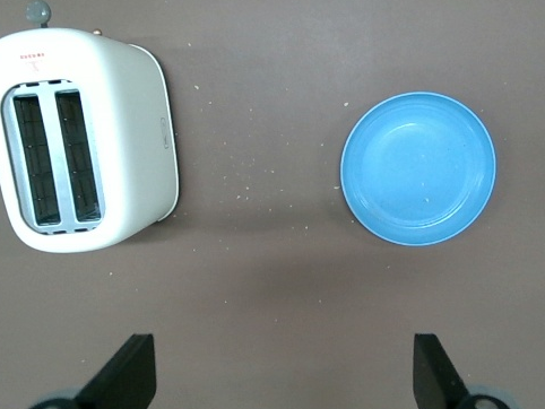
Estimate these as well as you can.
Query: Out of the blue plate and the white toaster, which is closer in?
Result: the white toaster
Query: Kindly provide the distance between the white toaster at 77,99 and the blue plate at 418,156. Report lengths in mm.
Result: approximately 406 mm
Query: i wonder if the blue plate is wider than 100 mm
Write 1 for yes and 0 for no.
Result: 1
